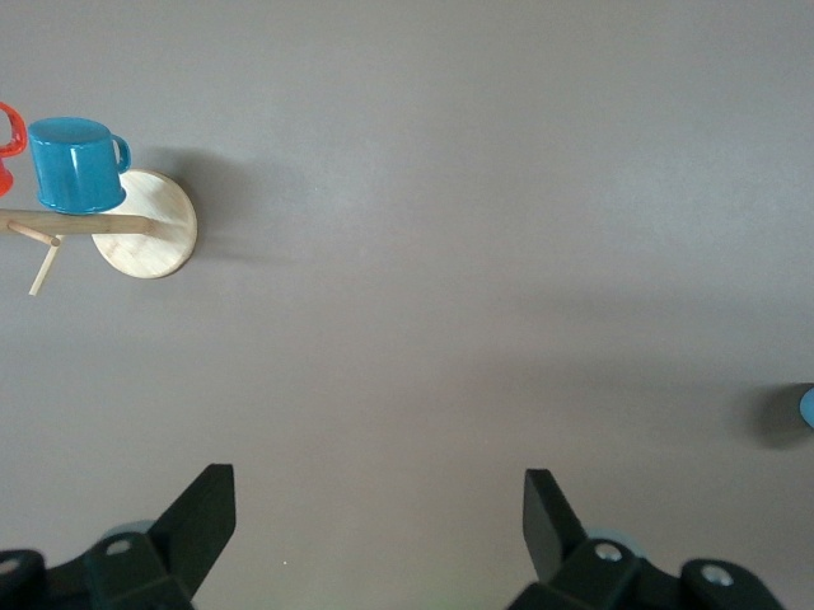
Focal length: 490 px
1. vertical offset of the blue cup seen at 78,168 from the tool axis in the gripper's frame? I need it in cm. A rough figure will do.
17 up
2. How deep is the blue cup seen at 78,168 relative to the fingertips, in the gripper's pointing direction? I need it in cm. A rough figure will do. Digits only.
30
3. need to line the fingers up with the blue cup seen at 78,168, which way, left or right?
left
